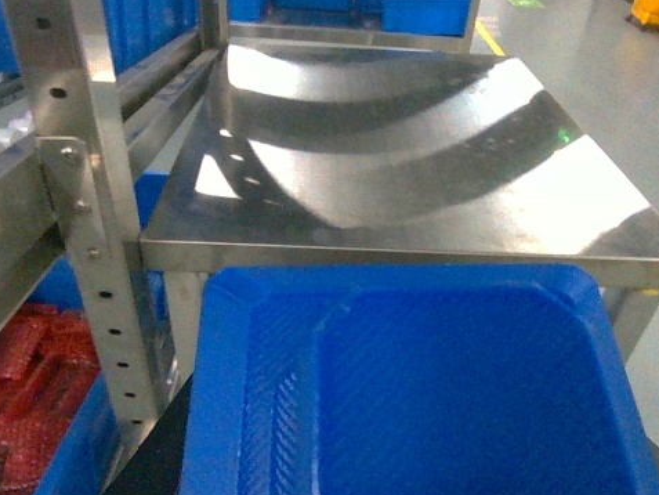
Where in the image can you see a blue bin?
(415, 425)

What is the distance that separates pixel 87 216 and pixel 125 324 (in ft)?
0.425

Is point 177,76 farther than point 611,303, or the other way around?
point 177,76

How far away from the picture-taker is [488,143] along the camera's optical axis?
740 mm

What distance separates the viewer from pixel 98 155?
42.6 cm

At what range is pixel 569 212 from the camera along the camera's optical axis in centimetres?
60.6

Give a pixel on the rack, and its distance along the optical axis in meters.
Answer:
(71, 161), 0.425 meters

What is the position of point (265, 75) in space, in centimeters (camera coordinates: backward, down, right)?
(-91.1, -28.5, -10.5)

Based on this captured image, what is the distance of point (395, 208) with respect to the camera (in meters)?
0.599

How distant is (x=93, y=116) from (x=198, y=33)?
2.196ft

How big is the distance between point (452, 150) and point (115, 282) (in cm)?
44.2

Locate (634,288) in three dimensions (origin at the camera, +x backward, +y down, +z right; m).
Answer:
(-0.566, 0.040, 0.305)

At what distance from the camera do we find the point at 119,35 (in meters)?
0.741

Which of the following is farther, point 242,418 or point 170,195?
point 170,195

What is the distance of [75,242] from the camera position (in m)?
0.471

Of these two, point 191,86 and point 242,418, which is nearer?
point 242,418

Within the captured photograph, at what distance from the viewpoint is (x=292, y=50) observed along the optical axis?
3.275ft

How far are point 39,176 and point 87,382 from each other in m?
0.544

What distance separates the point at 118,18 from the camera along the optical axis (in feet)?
2.399
